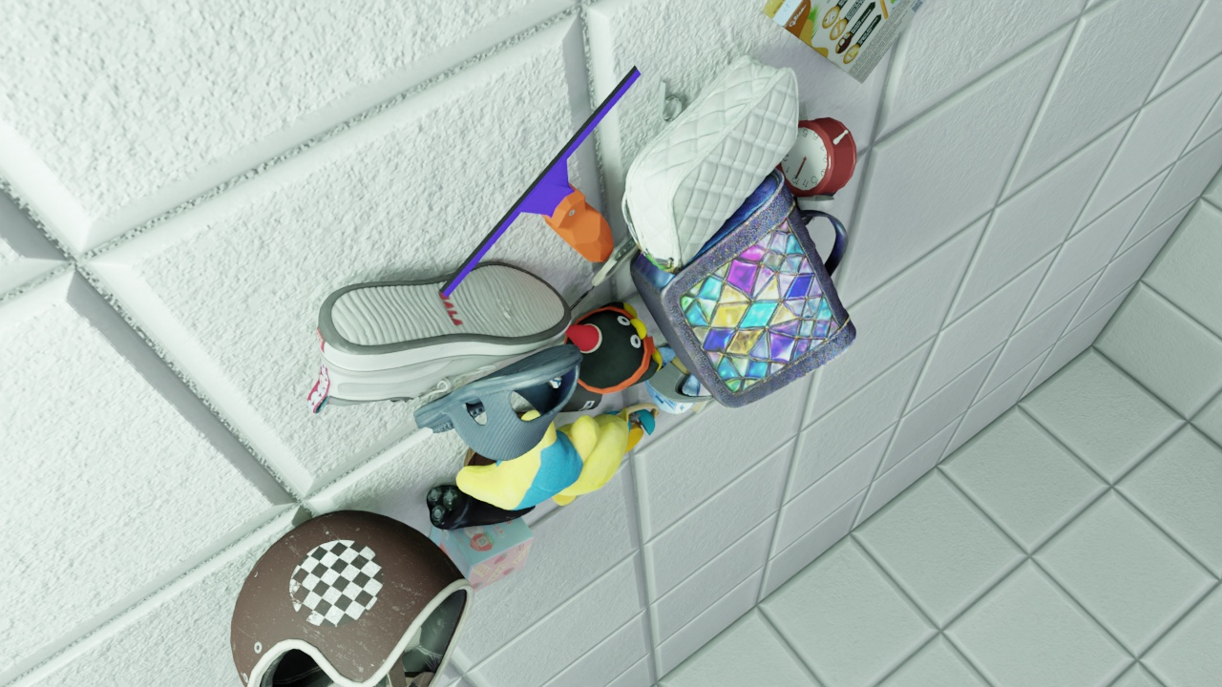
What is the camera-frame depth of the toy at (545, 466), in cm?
102.8
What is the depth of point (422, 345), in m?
0.752
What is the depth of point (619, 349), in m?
0.906
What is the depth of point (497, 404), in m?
0.781
